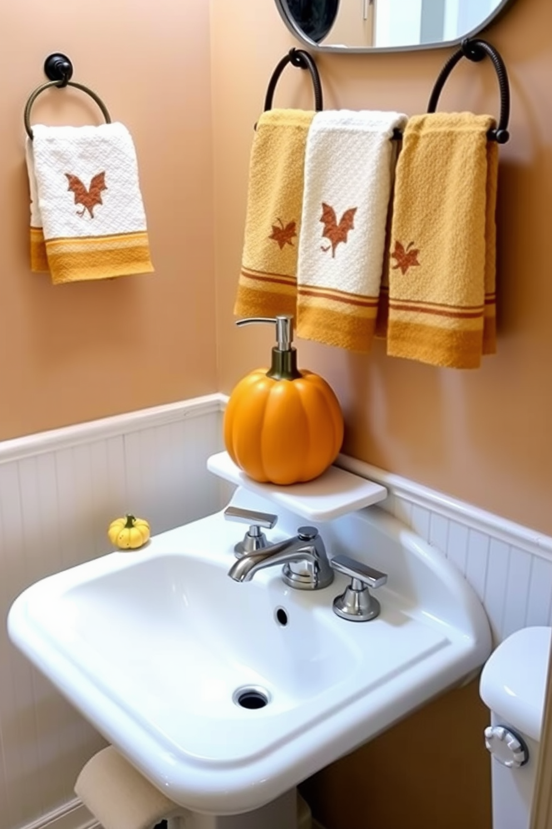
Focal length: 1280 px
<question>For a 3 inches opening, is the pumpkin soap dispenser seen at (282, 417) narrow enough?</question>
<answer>No</answer>
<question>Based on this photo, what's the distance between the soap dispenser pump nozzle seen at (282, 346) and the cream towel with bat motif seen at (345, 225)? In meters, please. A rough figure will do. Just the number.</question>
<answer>0.19</answer>
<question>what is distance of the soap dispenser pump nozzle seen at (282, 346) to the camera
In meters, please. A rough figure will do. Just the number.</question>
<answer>1.64</answer>
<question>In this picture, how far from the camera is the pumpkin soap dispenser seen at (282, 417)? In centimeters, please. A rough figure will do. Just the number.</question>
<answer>161</answer>
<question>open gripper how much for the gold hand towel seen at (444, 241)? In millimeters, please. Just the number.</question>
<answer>115</answer>
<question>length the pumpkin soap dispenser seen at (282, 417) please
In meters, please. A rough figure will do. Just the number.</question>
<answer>0.21</answer>
